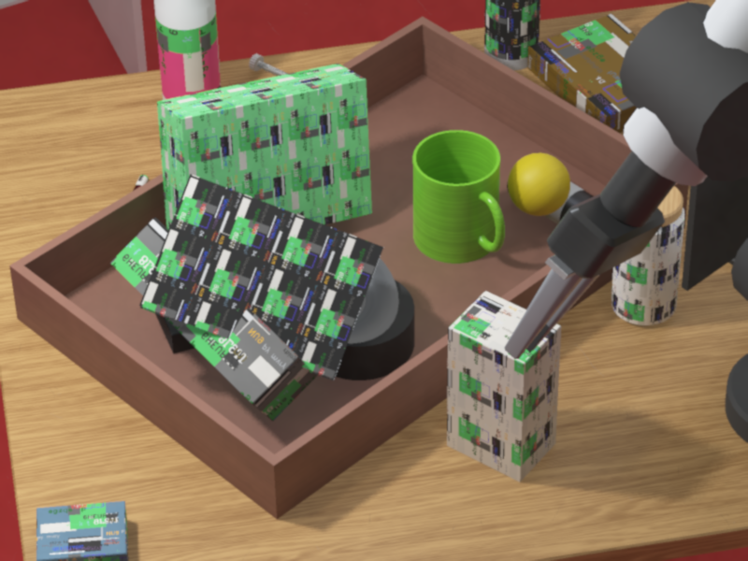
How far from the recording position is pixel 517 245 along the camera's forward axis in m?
2.778

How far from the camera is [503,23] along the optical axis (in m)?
2.966

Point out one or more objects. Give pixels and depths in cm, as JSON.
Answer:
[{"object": "ball", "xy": [539, 184], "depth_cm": 271.6}, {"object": "bolt", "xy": [260, 64], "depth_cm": 300.4}]

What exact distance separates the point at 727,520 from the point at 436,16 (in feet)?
7.161

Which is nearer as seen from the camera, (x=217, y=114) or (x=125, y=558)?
(x=125, y=558)

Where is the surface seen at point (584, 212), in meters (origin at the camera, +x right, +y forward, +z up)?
(0.178, 2.189, 0.057)

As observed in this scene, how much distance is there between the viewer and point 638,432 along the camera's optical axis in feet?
8.444

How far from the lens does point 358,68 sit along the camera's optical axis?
2.906 m

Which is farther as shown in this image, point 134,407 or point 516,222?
point 516,222

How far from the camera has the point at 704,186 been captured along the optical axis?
250.5 centimetres

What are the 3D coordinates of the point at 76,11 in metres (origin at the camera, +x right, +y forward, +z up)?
(-0.525, 4.567, 0.474)

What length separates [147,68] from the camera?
4.443 meters

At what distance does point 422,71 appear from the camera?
2998 millimetres

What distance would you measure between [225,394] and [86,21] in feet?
6.692

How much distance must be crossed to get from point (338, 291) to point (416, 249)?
0.788 ft

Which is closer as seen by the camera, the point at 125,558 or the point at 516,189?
the point at 125,558

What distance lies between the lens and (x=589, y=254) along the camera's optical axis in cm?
218.6

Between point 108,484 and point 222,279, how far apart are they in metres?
0.230
